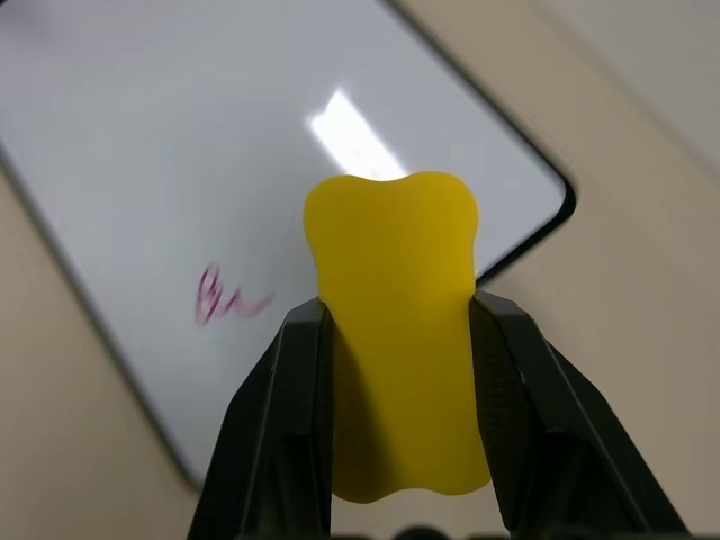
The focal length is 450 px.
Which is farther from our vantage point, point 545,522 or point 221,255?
point 221,255

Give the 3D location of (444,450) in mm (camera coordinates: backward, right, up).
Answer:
(-88, 18, -36)

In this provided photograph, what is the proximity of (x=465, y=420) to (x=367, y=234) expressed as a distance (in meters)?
0.04

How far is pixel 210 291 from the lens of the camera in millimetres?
187

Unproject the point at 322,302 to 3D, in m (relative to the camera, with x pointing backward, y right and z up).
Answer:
(-0.094, -0.007, -0.007)

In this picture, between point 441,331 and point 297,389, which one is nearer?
point 297,389

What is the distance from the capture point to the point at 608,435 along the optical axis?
62 millimetres

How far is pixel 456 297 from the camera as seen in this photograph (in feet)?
0.30

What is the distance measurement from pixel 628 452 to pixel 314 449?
0.143ft

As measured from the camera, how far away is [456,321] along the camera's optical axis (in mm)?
92

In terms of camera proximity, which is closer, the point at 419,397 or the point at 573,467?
the point at 573,467

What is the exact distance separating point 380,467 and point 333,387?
1.8cm

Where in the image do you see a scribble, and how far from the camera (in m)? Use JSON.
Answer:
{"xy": [225, 298], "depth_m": 0.185}

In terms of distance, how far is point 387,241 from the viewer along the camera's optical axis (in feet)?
0.31

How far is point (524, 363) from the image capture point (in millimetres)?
69

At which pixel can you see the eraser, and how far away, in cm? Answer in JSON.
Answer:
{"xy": [399, 338], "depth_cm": 9.1}

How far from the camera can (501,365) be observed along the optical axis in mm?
75

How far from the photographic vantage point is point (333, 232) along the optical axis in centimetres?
9.5

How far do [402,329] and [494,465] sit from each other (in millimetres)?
30
